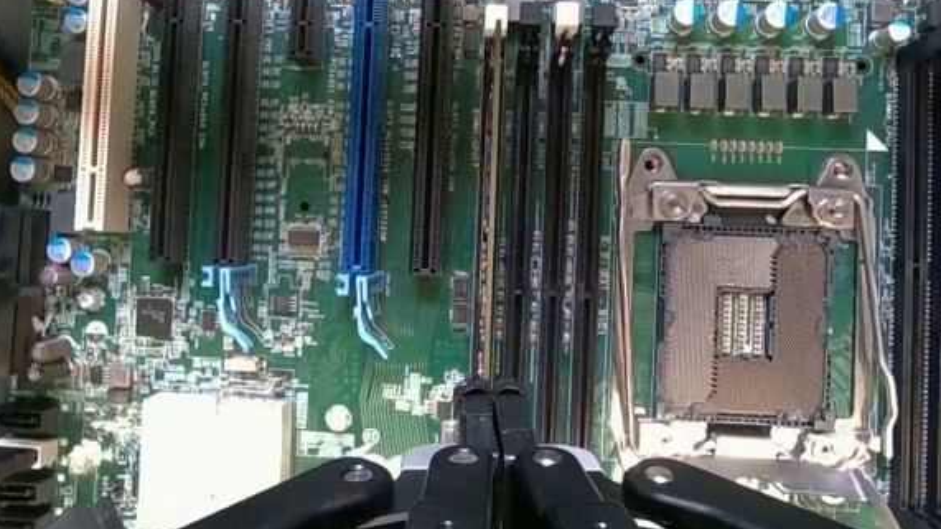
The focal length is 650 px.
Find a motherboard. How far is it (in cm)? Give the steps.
Position in the image: (536, 111)
Edge pixels: (17, 180), (899, 182)
Apparent size = √((899 - 17)² + (182 - 180)²) = 882 px
Physical size ≈ 27.0 cm
Distance = focal length · physical size / apparent size = 650 · 27.0 / 882 = 19.9 cm
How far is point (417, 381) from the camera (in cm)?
20.0
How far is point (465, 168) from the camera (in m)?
0.201
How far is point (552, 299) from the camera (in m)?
0.195
